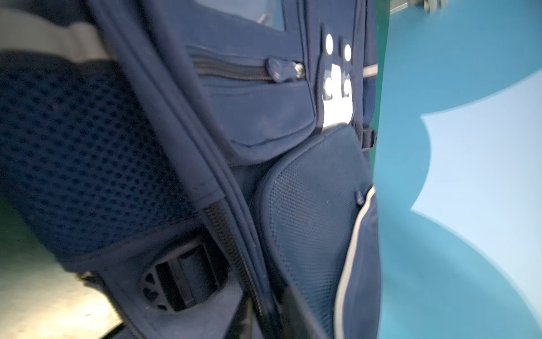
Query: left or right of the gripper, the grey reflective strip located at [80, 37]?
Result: Left.
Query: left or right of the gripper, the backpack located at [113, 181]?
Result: Left.
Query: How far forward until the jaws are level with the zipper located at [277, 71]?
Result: 5.3 cm.
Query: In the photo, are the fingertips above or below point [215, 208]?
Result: Below.
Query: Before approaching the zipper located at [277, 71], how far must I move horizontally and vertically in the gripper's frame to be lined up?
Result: 0.5 cm right, then 8.9 cm up.
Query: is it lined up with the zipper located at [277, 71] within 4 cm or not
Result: Nope.
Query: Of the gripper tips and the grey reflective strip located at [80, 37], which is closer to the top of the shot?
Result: The grey reflective strip located at [80, 37].
